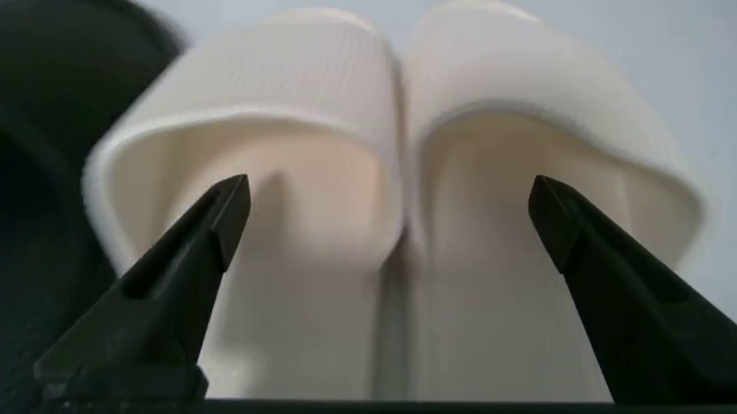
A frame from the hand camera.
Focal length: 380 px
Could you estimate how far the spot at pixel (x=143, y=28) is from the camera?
It's roughly 193mm from the lens.

